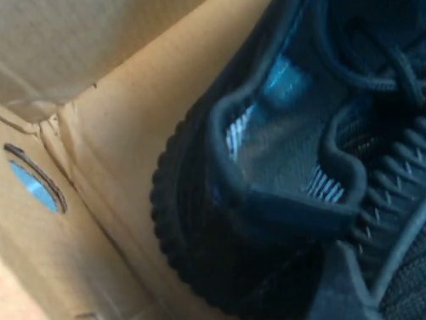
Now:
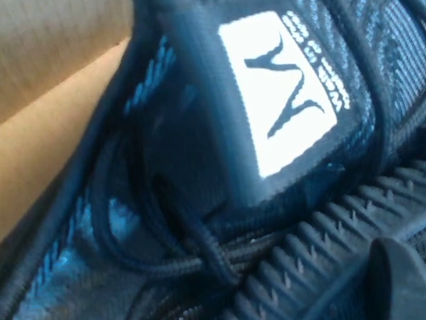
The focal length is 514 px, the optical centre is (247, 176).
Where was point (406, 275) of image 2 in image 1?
on the gripper
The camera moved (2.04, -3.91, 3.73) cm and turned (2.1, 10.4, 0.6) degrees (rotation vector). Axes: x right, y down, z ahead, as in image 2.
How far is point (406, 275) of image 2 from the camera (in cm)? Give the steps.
Same point in image 1: it moves with the camera, so can't triangulate
Depth: about 9.0 cm
